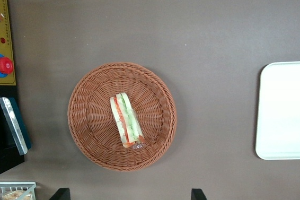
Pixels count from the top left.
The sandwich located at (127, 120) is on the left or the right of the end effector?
Left.
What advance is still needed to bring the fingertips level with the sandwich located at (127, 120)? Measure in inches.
14.8 in.
